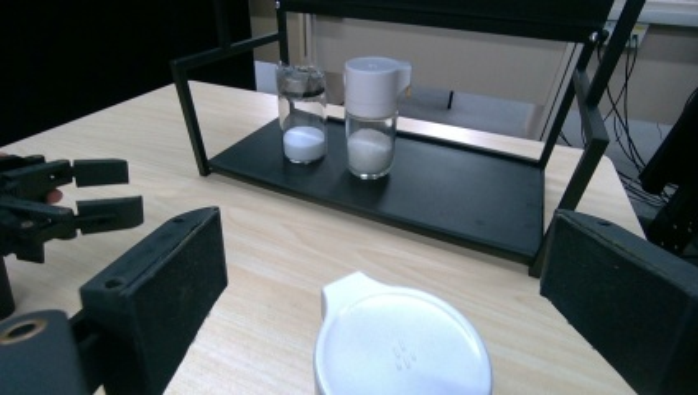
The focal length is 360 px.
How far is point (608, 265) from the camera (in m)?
0.075
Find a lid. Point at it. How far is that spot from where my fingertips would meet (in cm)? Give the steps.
Where the fingertips would meet: pixel (376, 218), depth ≈ 11.2 cm
Lid: pixel (402, 346), depth ≈ 12.3 cm
Forward = object depth − fingertip depth = 12.3 − 11.2 = 1.1 cm
Right of the fingertips ≈ 1.0 cm
Down from the fingertips ≈ 4.5 cm
Distance = √(forward² + right² + down²) = √(1.1² + 1.0² + 4.5²) = 4.7 cm
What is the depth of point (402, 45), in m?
1.663
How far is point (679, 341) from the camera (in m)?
0.061
